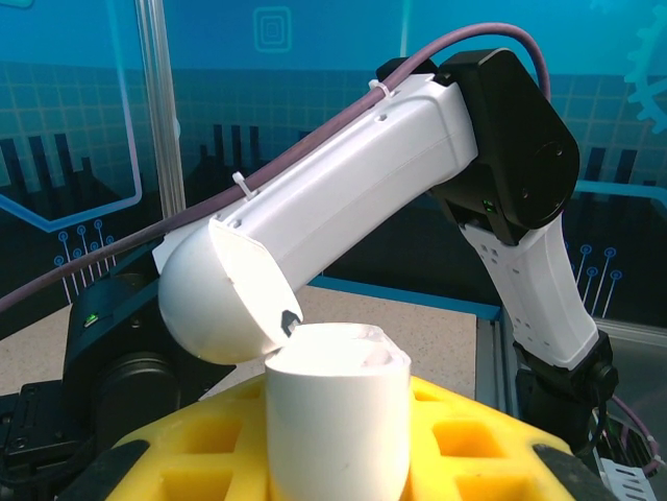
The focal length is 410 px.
The point at (436, 90) farther than the open case at (334, 401) by (mm)? Answer: 161 mm
Which sits further from the lens, the point at (537, 265) or the point at (435, 106)? Answer: the point at (537, 265)
Find the distance between the point at (377, 277) and the camera. In mm, please. Answer: 845 mm
